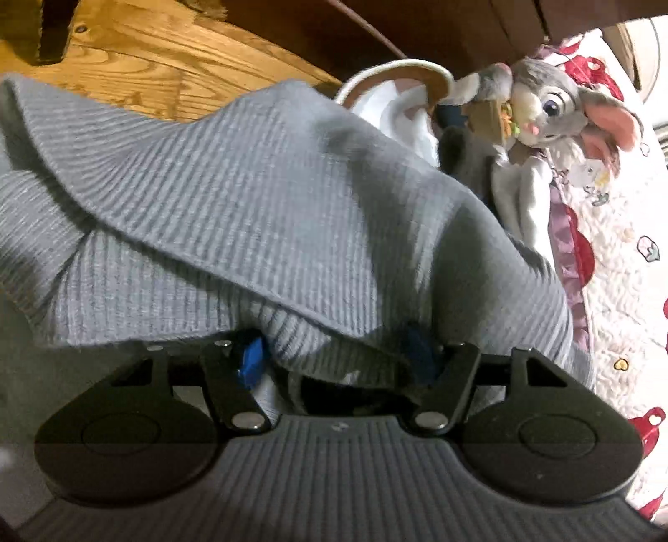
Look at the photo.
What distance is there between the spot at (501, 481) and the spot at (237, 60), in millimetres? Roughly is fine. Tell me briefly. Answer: About 317 mm, straight-line.
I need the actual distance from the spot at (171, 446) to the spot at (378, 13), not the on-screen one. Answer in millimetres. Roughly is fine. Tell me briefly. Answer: Close to 359 mm.
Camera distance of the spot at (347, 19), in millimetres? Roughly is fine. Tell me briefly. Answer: I'd say 249 mm.
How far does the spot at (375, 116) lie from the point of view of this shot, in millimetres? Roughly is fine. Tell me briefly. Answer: The spot at (375, 116) sits about 334 mm away.
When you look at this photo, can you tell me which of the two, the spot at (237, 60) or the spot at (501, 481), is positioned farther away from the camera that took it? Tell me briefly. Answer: Looks like the spot at (237, 60).
